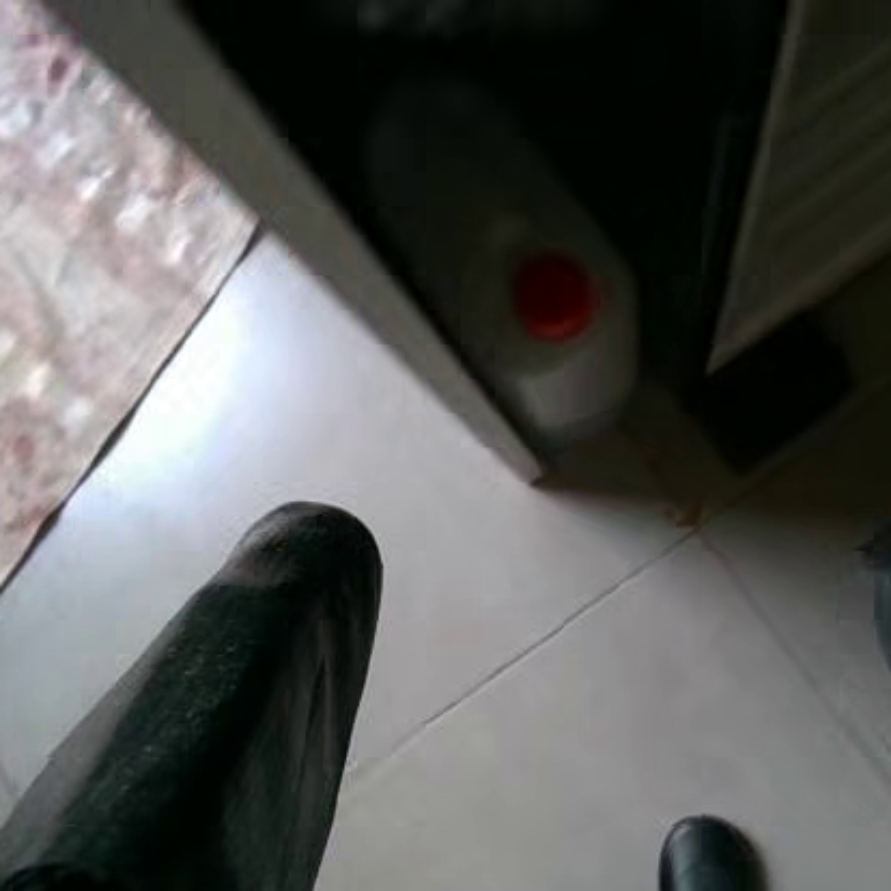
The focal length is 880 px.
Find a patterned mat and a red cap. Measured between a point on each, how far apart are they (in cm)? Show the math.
Patterned mat: at (3, 283), depth: about 76.0 cm
Red cap: at (521, 300), depth: about 43.8 cm
Offset across the image: about 48.2 cm
Depth offset = 76.0 - 43.8 = 32.2 cm
Total distance = sqrt(offset across the image^2 + depth offset^2) = sqrt(48.2^2 + 32.2^2) = 58.0 cm
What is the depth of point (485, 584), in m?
0.685
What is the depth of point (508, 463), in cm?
59.2
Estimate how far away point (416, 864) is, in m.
0.674
